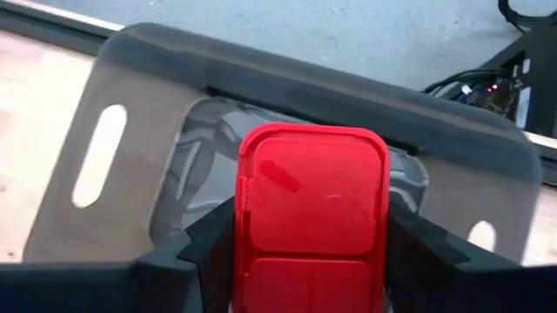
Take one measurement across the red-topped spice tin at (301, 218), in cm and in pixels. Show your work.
Real size ≈ 4.7 cm
Edge pixels: (234, 217), (386, 220)
Size in the image = √((386 - 234)² + (220 - 217)²) = 152 px
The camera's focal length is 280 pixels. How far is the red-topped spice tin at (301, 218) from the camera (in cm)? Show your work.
Distance from the camera = focal length · real size / size in the image = 280 · 4.7 / 152 = 8.7 cm
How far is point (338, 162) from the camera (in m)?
0.08
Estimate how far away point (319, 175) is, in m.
0.08
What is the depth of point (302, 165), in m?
0.08
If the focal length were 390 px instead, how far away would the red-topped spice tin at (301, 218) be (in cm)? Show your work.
Distance from the camera = focal length · real size / size in the image = 390 · 4.7 / 152 = 12.1 cm
